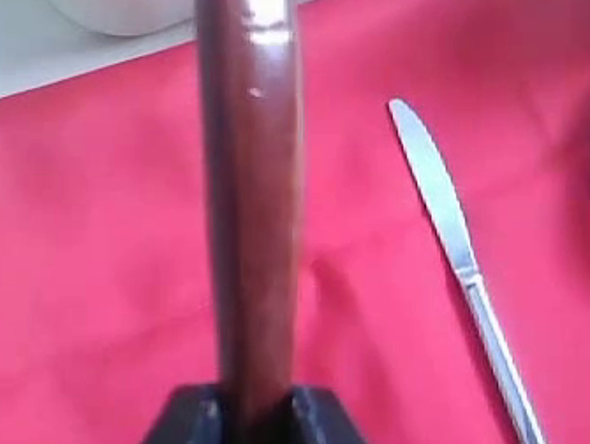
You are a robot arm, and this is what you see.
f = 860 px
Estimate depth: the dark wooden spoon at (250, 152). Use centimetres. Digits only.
8.7
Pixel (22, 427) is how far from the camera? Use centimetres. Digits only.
37.1
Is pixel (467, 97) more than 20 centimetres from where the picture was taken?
Yes
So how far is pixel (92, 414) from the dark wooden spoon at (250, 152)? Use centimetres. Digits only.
31.8
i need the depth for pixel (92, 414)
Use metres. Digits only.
0.379
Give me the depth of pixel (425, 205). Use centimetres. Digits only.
43.9
